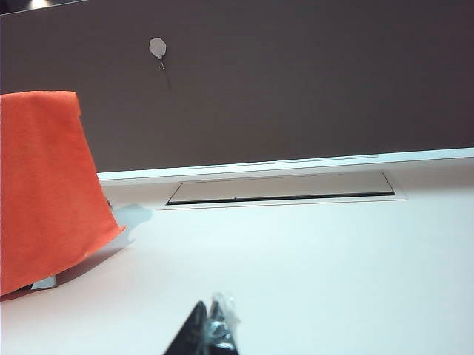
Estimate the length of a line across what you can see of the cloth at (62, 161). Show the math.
Physical size ~ 21.6 cm
Opposite edges: (62, 92), (62, 270)
Apparent size = 270 - 92 = 178 px
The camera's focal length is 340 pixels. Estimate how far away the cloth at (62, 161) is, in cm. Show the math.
Distance = focal length * physical size / apparent size = 340 * 21.6 / 178 = 41.3 cm
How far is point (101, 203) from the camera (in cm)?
45.8
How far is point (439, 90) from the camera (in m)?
0.56
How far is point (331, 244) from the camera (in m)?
0.41
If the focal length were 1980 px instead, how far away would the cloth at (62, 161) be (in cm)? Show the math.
Distance = focal length * physical size / apparent size = 1980 * 21.6 / 178 = 240.3 cm
